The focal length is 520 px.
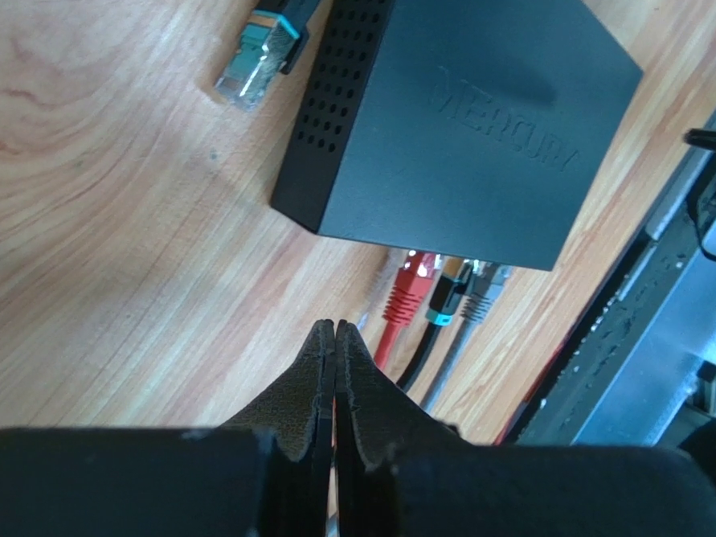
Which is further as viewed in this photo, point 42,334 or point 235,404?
point 235,404

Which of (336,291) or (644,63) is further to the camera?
(644,63)

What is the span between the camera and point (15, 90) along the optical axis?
106 mm

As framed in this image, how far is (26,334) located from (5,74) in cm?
6.2

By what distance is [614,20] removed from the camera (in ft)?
0.829

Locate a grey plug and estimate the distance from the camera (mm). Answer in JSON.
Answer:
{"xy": [484, 288], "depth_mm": 243}

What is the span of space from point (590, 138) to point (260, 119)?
0.153m

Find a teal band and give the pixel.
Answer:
(439, 318)

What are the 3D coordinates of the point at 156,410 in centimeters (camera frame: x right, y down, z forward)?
(-6.5, 4.5, 16.4)

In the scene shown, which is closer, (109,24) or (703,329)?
(109,24)

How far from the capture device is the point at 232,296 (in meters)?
0.166

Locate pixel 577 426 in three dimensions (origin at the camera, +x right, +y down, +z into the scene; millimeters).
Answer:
(201, 145, 484)

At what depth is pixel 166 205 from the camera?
0.139 m

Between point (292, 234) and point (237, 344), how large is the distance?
0.138 feet

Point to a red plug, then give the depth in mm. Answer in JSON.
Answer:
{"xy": [409, 276], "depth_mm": 201}

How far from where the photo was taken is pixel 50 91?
0.110 metres

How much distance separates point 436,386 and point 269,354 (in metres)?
0.112

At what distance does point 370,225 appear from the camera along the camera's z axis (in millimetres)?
160

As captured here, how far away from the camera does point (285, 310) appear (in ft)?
0.608

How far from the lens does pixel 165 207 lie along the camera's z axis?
0.139 metres
